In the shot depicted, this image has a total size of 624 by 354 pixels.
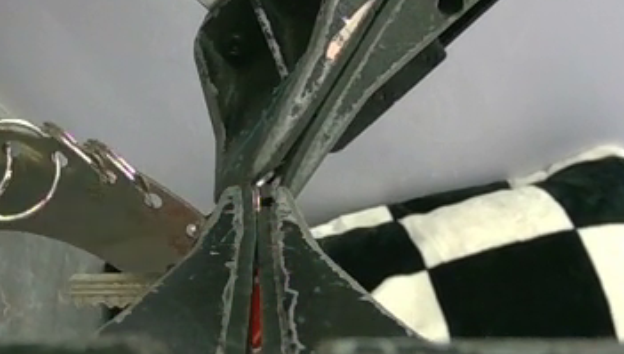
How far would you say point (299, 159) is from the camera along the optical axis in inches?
6.76

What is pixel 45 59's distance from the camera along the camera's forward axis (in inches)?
30.52

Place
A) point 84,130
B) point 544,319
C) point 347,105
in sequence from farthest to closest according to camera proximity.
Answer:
point 84,130
point 544,319
point 347,105

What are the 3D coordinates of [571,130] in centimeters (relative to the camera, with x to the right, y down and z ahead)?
(28.3, -5.2, 86.0)

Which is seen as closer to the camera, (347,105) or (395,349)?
(395,349)

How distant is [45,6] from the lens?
2.409 ft

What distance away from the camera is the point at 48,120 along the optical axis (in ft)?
2.711

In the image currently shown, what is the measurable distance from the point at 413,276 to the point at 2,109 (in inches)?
17.93

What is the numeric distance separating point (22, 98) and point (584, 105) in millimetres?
603

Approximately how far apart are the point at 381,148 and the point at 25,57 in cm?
39.7

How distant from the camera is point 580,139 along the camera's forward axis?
0.870 meters

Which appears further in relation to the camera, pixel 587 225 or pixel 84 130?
pixel 84 130

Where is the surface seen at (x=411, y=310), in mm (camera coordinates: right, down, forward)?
(90, 121, 725)

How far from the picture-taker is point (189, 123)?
83.8cm

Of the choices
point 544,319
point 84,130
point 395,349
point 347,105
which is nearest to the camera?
point 395,349

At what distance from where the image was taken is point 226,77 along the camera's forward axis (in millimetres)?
212

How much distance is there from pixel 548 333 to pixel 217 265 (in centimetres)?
67.0

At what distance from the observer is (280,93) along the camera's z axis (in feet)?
0.584

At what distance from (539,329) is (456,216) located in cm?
14.2

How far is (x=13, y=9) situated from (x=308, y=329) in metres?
0.741

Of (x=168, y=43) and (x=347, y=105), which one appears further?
(x=168, y=43)

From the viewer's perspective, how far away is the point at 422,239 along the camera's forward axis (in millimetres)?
786

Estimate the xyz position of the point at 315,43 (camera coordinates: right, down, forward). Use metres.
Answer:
(0.001, -0.031, 0.180)
